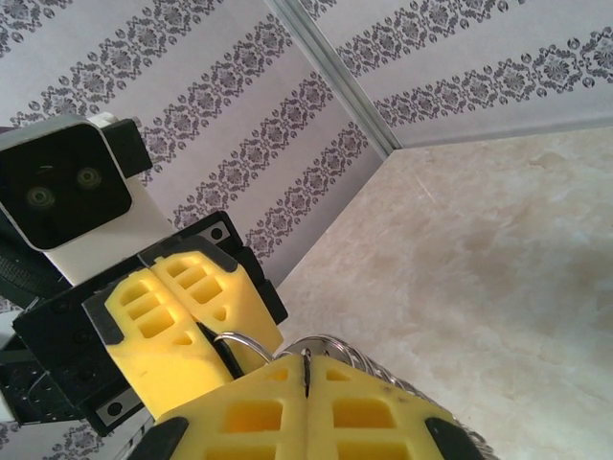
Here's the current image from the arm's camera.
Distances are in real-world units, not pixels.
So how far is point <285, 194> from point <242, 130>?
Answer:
0.153 metres
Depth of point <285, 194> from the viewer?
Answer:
0.786 metres
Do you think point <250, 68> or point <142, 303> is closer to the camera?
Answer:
Point <142, 303>
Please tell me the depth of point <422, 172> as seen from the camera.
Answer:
0.680 metres
